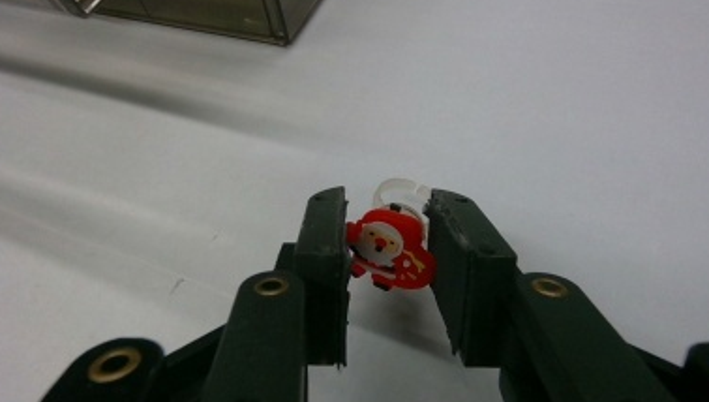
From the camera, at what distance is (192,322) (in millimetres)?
123

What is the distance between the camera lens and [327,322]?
2.89 inches

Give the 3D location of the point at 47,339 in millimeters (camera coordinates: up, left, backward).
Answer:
(-42, 94, -124)

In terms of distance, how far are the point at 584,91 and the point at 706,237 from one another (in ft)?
0.22

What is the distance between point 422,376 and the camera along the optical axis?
109mm

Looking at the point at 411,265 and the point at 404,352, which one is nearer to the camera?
the point at 411,265

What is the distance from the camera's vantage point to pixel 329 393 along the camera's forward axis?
0.357 feet

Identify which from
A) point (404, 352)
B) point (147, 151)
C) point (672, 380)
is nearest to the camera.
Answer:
point (672, 380)

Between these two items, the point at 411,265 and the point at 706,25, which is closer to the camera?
the point at 411,265

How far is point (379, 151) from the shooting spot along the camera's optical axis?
151 millimetres

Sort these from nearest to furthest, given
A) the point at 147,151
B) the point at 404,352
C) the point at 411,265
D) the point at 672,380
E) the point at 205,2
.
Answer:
1. the point at 672,380
2. the point at 411,265
3. the point at 404,352
4. the point at 147,151
5. the point at 205,2

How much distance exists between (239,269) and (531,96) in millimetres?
127

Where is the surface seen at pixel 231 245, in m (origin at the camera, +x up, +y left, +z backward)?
(-0.015, 0.041, -0.136)

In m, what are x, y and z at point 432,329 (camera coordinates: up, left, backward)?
(-0.036, -0.022, -0.115)

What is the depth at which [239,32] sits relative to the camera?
0.628 feet

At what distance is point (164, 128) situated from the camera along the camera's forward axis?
0.17m

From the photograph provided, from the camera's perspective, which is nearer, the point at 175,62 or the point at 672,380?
the point at 672,380

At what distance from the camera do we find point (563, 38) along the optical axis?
175 millimetres

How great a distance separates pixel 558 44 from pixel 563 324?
0.500 feet

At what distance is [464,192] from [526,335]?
0.08 m

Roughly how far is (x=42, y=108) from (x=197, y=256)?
120mm

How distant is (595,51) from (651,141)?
0.05 m

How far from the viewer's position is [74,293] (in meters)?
0.13
